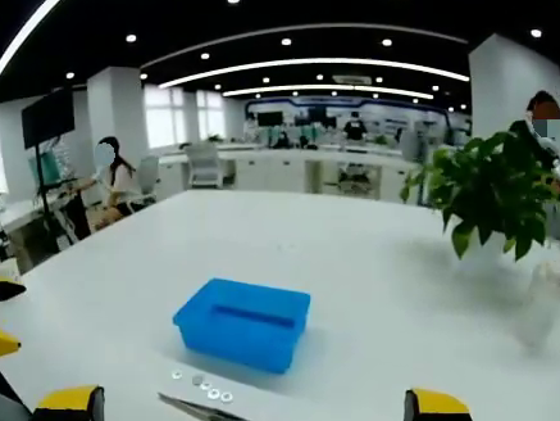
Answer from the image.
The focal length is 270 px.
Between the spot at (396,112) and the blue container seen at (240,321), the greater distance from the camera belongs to the spot at (396,112).
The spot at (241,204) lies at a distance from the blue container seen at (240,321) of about 67.8 centimetres.
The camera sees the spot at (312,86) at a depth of 551.9 centimetres.
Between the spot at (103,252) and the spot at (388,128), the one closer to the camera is the spot at (103,252).
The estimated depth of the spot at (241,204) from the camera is 102.9 centimetres.
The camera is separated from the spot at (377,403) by 24.1 centimetres.
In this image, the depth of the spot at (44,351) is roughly 27.2 centimetres.
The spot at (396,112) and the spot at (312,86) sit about 188.6 centimetres from each other.
